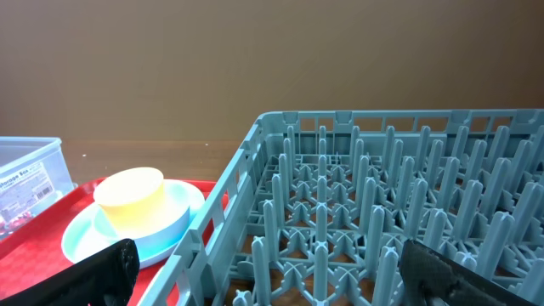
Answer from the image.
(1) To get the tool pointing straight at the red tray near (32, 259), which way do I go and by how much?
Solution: 12.1 inches to the left; 8.0 inches down
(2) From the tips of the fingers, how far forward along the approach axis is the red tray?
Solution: about 7.5 inches
